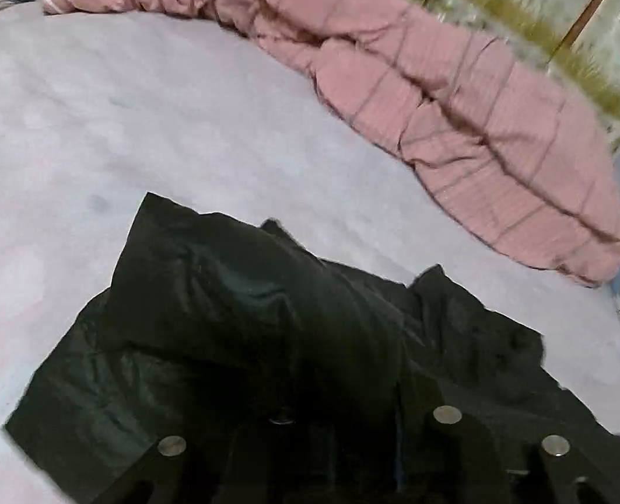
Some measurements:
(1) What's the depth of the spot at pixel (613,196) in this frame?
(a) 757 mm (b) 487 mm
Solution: (b)
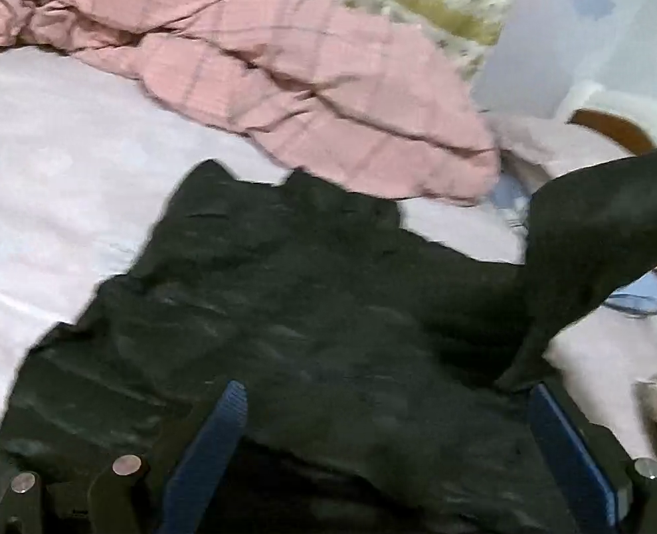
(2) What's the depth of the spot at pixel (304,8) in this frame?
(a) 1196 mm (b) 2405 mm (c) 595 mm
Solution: (c)
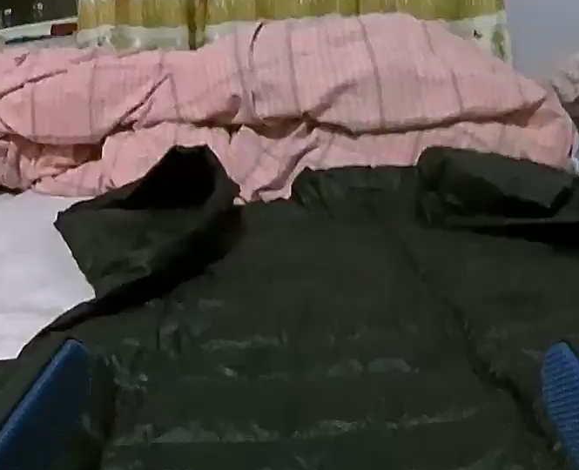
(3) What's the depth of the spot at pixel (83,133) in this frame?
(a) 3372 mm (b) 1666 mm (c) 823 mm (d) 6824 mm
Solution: (c)
